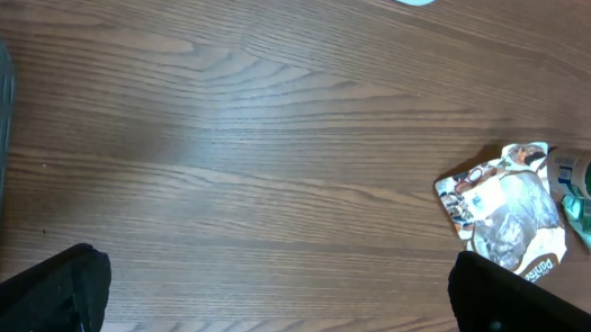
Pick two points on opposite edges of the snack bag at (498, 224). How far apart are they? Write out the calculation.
Real size: about 11.9 cm
Edge pixels: (465, 242), (550, 198)
Apparent size = sqrt((550 - 465)^2 + (242 - 198)^2) = 96 px
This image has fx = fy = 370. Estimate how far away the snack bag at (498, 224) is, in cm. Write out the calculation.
Distance = focal length * real size / apparent size = 370 * 11.9 / 96 = 45.9 cm
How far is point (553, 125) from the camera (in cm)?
53.4
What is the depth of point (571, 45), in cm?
53.3
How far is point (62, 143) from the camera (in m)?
0.331
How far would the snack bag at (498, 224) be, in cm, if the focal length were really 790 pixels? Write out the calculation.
Distance = focal length * real size / apparent size = 790 * 11.9 / 96 = 97.9 cm
